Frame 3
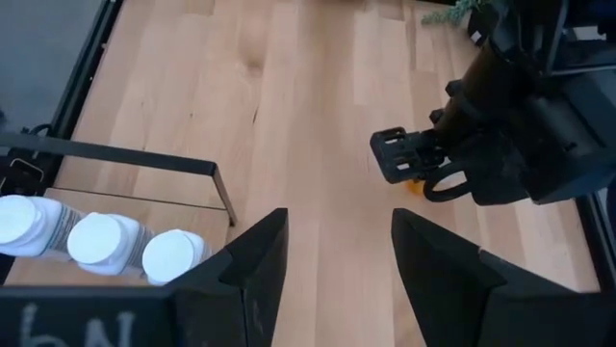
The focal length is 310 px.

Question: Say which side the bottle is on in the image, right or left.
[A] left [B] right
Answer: [A] left

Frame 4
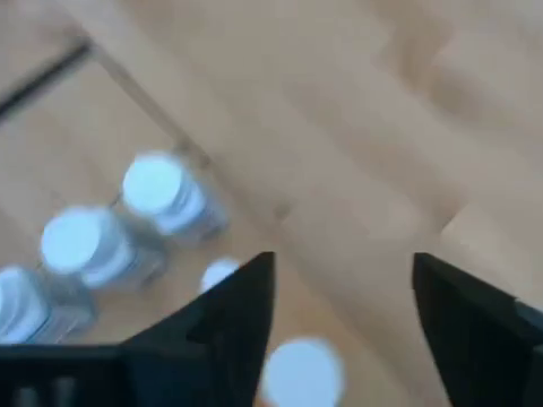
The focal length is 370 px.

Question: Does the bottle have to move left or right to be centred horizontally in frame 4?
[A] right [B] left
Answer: [A] right

